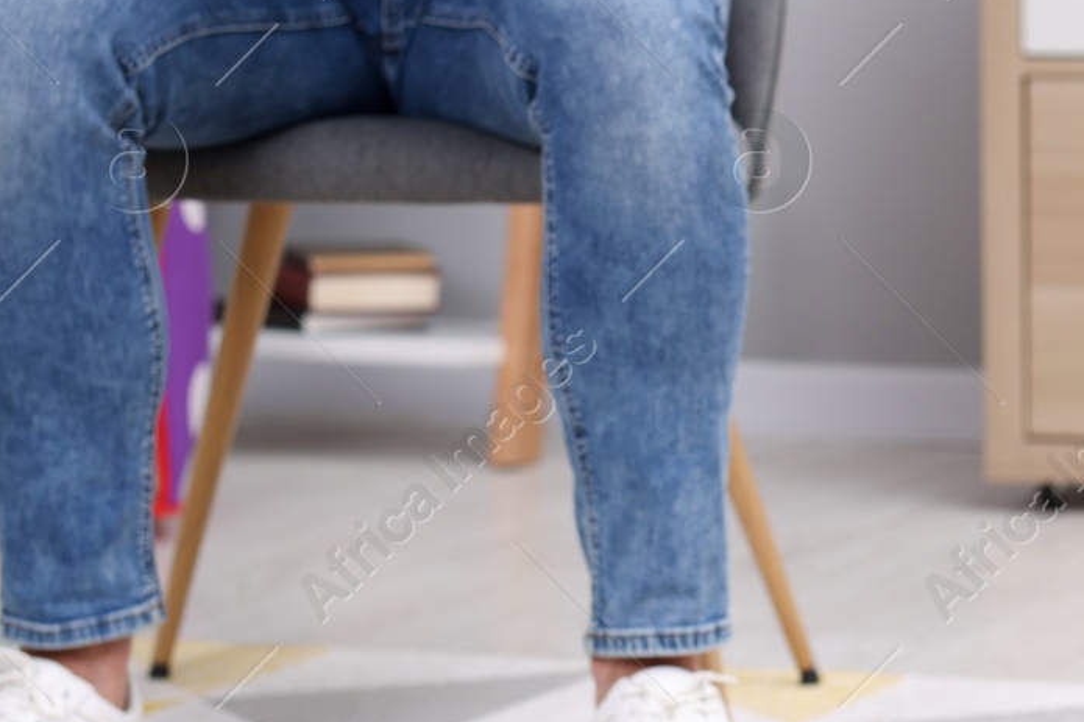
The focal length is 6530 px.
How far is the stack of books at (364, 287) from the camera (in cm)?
589.4
